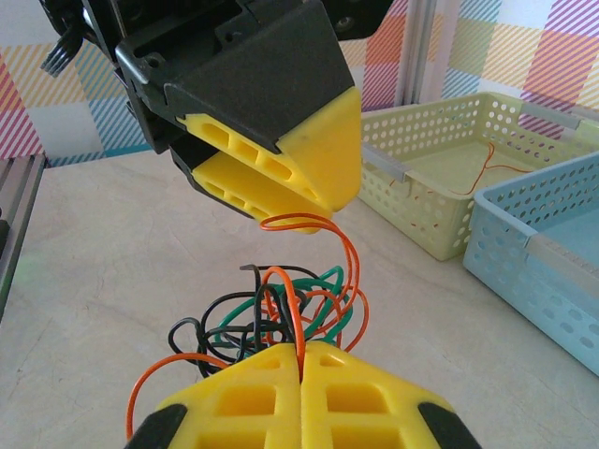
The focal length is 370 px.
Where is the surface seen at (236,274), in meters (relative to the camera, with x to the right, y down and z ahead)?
(-0.058, 0.048, 0.365)

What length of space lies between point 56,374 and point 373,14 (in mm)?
326

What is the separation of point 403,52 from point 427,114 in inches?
12.75

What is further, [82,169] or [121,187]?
[82,169]

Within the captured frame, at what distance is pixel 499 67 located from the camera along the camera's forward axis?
24.38 inches

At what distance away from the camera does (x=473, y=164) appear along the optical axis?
53.9 cm

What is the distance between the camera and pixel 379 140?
1.663 ft

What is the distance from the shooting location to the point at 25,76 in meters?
0.541

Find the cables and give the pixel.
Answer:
(282,310)

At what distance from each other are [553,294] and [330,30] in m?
0.266

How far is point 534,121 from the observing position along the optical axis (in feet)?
1.689

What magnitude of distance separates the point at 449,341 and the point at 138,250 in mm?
320

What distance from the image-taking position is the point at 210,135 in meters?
0.117

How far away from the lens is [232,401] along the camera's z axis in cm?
7.1

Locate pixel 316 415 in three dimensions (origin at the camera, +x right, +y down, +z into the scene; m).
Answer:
(0.004, 0.031, 0.060)

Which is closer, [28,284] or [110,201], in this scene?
[28,284]

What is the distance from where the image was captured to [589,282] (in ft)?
0.783
